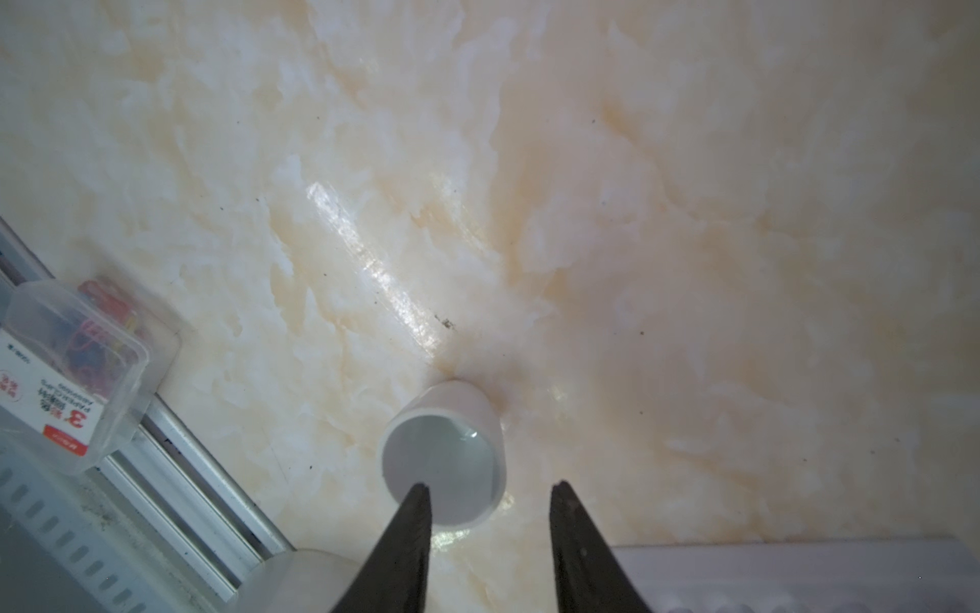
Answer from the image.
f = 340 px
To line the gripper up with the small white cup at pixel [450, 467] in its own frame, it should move 1.3 cm to the left and 2.2 cm down.
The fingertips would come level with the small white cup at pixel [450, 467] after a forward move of 3.0 cm.
